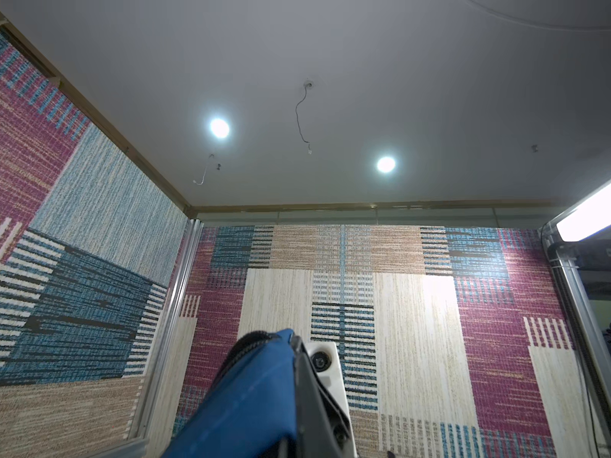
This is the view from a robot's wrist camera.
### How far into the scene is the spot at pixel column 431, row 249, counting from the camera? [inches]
28.4 in.

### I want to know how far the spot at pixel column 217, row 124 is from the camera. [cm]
194.0 cm.

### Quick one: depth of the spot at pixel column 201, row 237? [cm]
85.3 cm.

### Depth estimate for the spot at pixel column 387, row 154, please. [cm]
212.3 cm.

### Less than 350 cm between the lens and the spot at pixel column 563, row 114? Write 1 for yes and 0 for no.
1

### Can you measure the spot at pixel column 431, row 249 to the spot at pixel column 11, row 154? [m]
0.882 m.

